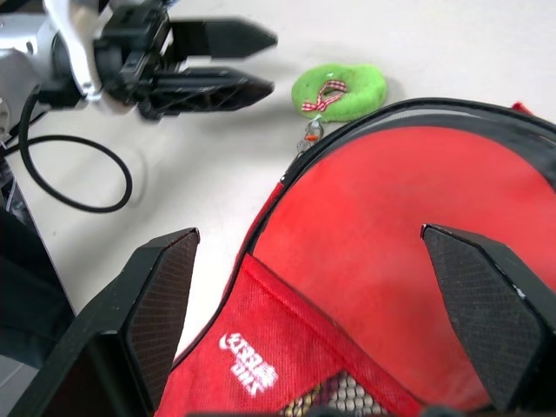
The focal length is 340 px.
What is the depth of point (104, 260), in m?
0.29
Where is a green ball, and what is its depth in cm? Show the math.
Pixel: (366, 82)
Edges: (292, 92), (386, 92)
Apparent span = 386 − 292 = 94 px
True span ≈ 7.4 cm
Depth = focal length × true span ÷ apparent span = 340 × 7.4 ÷ 94 = 26.8 cm
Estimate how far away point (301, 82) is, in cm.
28.0
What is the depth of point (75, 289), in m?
0.28
